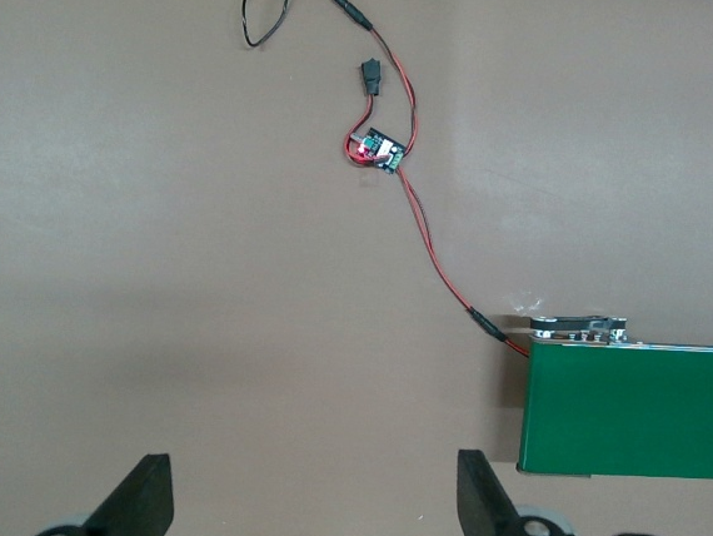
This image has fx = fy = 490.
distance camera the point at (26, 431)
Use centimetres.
59 centimetres
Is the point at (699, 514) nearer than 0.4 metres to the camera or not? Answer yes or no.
no
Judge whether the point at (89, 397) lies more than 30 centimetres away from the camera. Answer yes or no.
yes
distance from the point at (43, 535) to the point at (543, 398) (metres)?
0.53 metres
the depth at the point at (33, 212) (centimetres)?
56 centimetres
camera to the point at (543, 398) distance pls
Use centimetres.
54 centimetres
